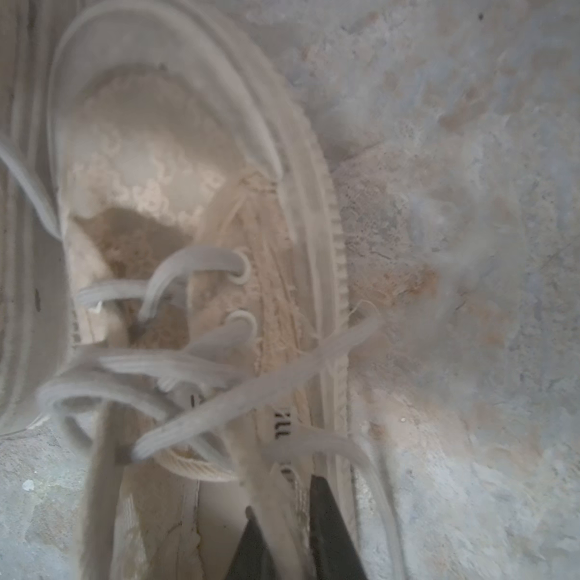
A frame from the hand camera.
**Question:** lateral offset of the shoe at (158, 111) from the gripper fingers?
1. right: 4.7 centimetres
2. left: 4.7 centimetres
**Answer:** 2

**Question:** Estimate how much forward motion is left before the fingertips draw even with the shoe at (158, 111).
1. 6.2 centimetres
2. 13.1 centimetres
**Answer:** 1

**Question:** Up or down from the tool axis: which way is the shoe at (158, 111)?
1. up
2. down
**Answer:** 1

